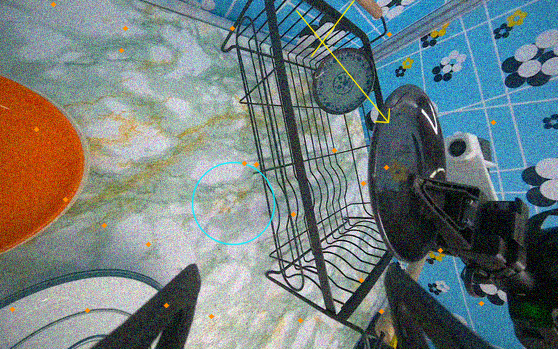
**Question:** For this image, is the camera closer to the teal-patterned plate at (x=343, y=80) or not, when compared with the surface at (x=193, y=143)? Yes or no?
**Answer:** no

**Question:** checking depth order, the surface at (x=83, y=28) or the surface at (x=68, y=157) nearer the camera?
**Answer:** It looks like the surface at (x=68, y=157) is nearer.

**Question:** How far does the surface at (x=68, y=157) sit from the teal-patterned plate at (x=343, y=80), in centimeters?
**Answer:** Approximately 50.3 cm.

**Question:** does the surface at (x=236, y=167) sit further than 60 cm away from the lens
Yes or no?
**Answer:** no

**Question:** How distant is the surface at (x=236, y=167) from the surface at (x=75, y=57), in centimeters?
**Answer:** Estimated: 23.0 cm.

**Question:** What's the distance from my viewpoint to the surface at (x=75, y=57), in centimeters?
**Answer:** About 22.4 cm from the camera.

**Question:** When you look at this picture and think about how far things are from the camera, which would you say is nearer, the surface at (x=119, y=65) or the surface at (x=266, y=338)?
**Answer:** Should be the surface at (x=119, y=65).

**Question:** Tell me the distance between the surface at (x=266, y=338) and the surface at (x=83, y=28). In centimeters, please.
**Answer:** It's about 49.0 cm.

